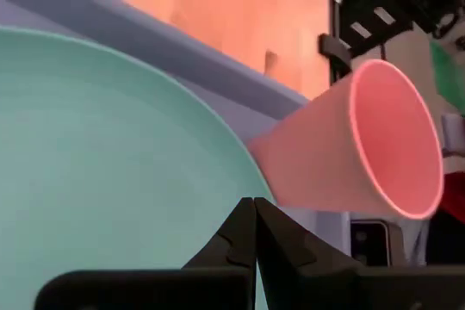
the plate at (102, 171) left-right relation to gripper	left
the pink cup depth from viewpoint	12cm
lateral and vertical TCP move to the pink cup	right by 5cm, up by 1cm
